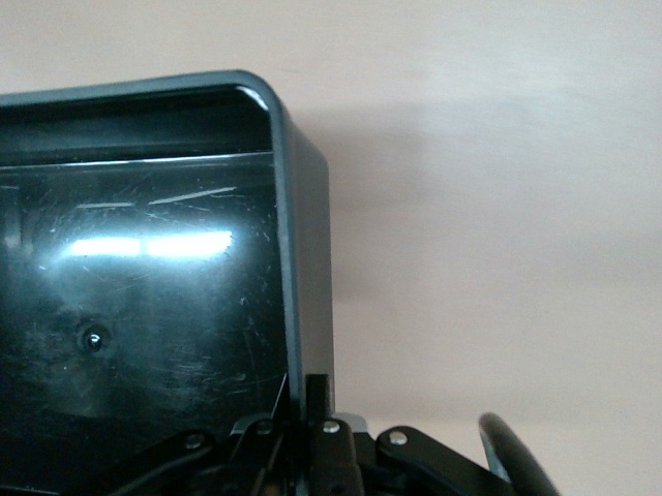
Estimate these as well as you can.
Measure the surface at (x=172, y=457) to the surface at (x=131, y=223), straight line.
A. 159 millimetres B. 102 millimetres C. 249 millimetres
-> A
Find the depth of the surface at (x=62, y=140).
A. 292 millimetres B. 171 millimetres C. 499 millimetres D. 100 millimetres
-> B
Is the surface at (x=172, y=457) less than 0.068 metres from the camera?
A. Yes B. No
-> B
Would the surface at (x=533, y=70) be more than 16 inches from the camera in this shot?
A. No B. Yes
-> A
